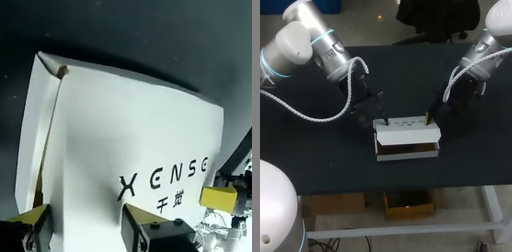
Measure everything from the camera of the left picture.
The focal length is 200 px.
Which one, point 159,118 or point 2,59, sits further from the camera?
point 159,118

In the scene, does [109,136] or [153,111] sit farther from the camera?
[153,111]

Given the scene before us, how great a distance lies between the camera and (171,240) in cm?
7.2

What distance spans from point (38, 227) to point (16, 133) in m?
0.075

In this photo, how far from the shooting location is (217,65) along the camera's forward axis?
0.733 feet

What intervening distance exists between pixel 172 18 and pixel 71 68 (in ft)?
0.350

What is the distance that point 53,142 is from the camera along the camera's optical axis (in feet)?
0.321

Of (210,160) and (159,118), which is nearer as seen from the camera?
(159,118)

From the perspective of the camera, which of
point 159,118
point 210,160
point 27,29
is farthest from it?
point 210,160

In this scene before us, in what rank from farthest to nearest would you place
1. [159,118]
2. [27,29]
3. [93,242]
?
1. [159,118]
2. [93,242]
3. [27,29]

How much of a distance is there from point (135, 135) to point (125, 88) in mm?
30

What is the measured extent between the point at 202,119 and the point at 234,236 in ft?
4.428

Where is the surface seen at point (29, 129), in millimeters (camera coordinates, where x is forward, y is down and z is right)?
(110, 1, -60)

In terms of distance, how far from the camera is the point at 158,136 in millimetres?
138

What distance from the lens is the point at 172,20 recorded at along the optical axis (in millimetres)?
144

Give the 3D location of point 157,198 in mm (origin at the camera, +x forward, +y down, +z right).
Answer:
(152, 59, 28)

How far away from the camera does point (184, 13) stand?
0.478 ft

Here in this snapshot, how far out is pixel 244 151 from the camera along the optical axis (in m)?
0.948

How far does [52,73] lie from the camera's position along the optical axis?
0.089 meters

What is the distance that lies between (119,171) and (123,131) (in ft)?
0.082

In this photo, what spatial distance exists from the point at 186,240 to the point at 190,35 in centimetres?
16.9

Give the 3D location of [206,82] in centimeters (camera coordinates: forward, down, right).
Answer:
(22.9, -5.6, 10.4)

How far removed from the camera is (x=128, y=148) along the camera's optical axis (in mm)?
119
